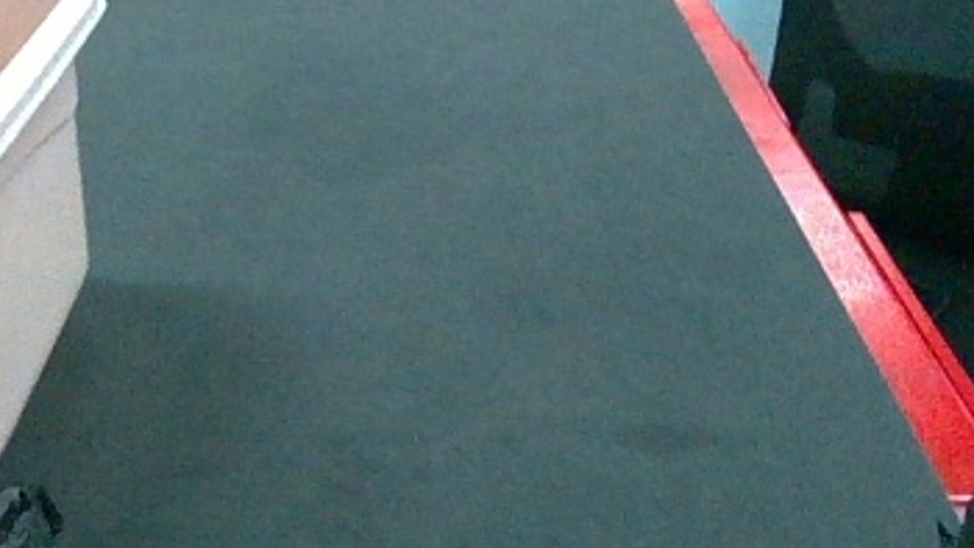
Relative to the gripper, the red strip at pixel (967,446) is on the right.
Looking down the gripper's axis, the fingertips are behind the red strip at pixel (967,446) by twenty-seven centimetres.
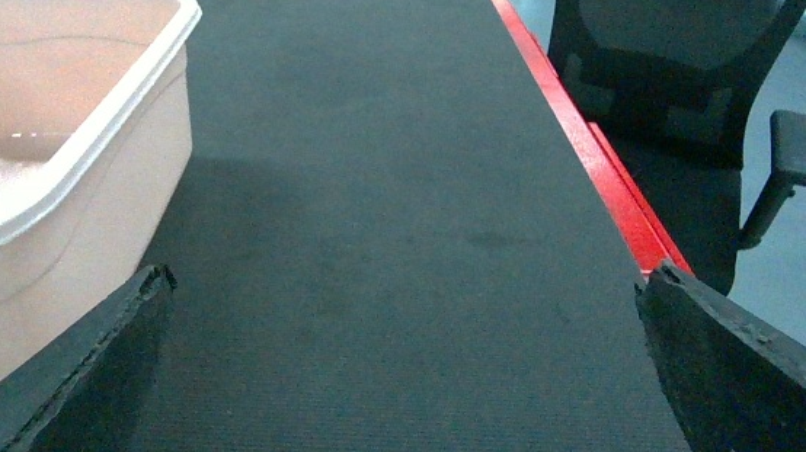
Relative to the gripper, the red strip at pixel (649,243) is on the right.
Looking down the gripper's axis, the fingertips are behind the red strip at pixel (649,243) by twenty-seven centimetres.
